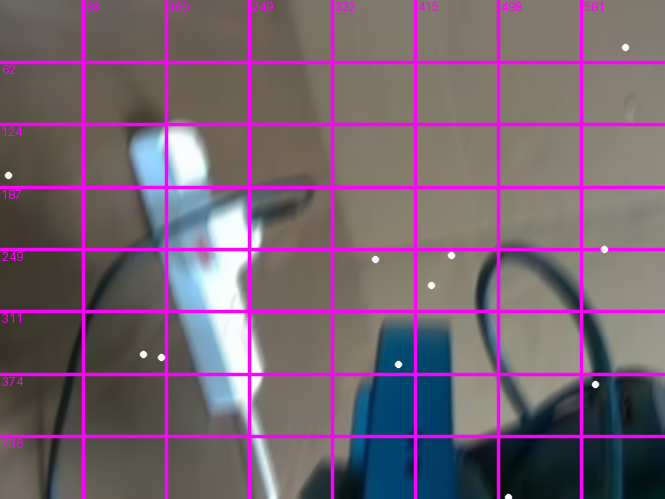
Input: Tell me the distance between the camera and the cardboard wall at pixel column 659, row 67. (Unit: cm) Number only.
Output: 80.1
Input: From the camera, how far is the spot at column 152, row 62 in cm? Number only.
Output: 60.1
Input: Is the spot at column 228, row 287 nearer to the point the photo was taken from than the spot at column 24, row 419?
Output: no
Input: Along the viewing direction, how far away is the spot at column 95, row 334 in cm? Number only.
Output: 47.4
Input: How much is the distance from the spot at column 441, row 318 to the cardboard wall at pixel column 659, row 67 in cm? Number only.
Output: 39.0
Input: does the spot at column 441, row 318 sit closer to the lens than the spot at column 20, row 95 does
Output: no
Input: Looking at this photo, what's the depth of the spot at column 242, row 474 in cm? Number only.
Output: 60.9
